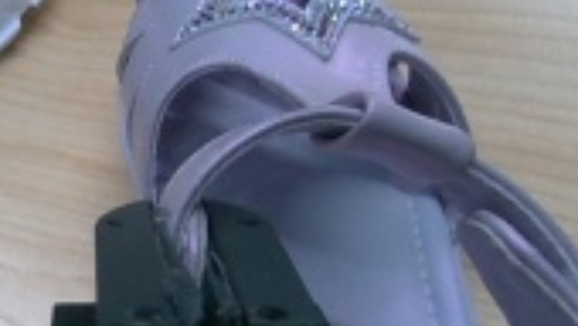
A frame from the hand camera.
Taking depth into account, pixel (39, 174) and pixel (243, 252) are 121mm apart.
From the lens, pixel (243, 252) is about 94mm away.
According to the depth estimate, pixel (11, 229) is 185mm from the camera.
